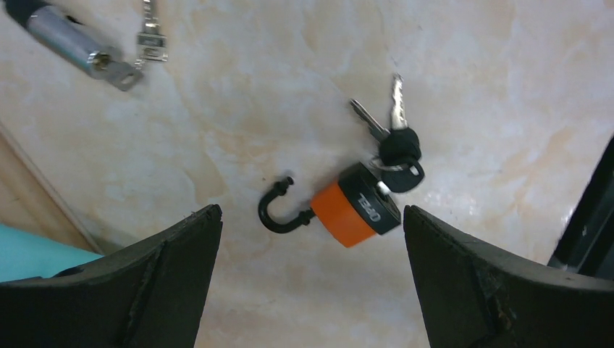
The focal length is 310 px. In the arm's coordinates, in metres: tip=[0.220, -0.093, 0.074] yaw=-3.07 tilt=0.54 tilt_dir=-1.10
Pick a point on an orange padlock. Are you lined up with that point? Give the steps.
Orange padlock: at (355, 214)
Where the gripper would land: (334, 168)
Offset right in the image ≈ 0.017 m
Offset up in the image ≈ -0.021 m
Image right, in the arm's axes = (cos(yaw), sin(yaw)) = (cos(-3.07), sin(-3.07)) = (-0.997, -0.072)
Image up, in the arm's axes = (-sin(yaw), cos(yaw)) = (0.072, -0.997)
Move = offset right · image right + offset up · image up = 0.017 · (-0.997, -0.072) + (-0.021) · (0.072, -0.997) = (-0.018, 0.020) m
Target = tip + move = (0.220, -0.093) + (-0.018, 0.020) = (0.202, -0.073) m
Distance to move = √((-0.018)² + 0.020²) = 0.027 m
Lined up (within 0.02 m)? 0.027 ≥ 0.02, so no
